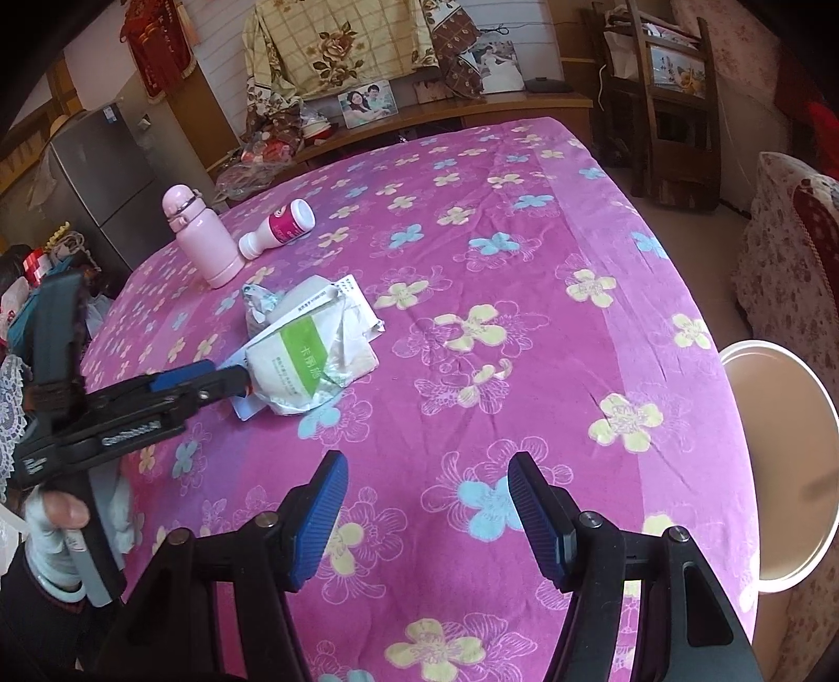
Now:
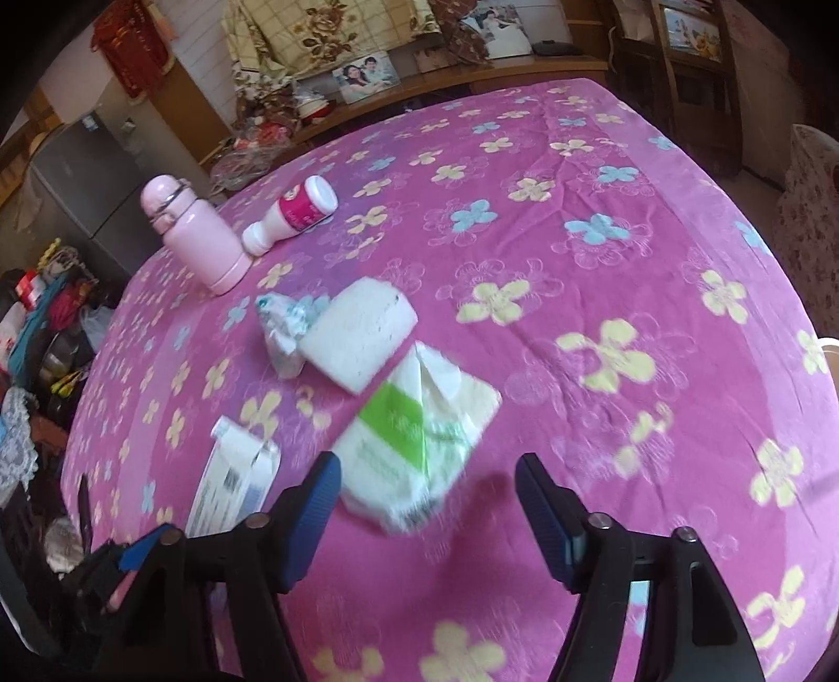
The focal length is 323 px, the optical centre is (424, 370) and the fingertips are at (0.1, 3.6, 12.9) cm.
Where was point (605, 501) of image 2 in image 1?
[448, 421]
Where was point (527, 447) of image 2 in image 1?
[398, 383]
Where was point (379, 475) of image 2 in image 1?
[283, 386]
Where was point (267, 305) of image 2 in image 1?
[250, 290]
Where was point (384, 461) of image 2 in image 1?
[289, 378]
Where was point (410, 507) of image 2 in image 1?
[297, 411]
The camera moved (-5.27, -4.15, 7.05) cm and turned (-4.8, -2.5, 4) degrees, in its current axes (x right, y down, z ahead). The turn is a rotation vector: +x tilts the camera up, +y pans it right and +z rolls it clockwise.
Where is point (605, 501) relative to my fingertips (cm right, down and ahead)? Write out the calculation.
Same point in image 1: (448, 421)
Lens distortion: too large to triangulate
Estimated depth ~ 11.0 cm
Right of the camera ~ 7.5 cm
Down from the camera ~ 5.4 cm
Offset = (right, down, depth) - fingertips = (7.5, 5.4, 11.0) - (0.1, 3.6, 12.9) = (7.4, 1.8, -1.9) cm
Between the fingers? no
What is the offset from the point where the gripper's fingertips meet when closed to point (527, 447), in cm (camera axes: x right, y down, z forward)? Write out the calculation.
Same point in image 1: (398, 383)
Lens distortion: small
With the camera's turn undone = (398, 383) rotated by (4.8, 2.5, -4) degrees = (412, 357)
Parallax in x = 412 - 527 = -115 px
Pixels from centre = 412 - 424 = -12 px
Depth = (focal length * move right - pixels from centre * move ahead) / parallax = (323 * (-5.27) - (-12) * 7.05) / (-115) = (-1702.21 - (-84.6)) / (-115) = -1617.61 / (-115) = 14.1 cm
Right of the camera ~ 4.7 cm
Down from the camera ~ 3.5 cm
Offset = (right, down, depth) - fingertips = (4.7, 3.5, 14.1) - (0.1, 3.6, 12.9) = (4.6, -0.1, 1.2) cm
Between the fingers? maybe
